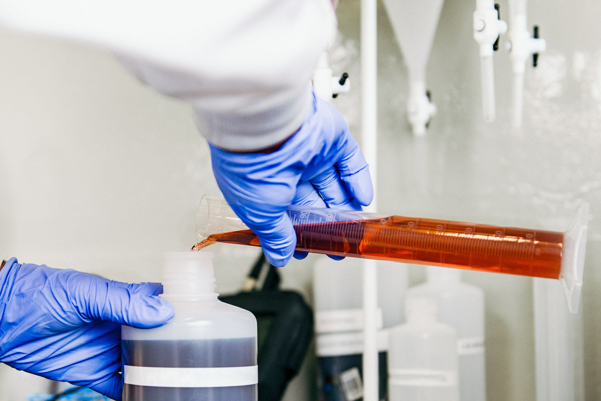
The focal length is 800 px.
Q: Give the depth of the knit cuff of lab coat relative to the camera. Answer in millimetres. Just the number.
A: 493
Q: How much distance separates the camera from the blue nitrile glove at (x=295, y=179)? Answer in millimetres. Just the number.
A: 557
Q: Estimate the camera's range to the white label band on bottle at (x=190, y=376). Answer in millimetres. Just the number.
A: 545
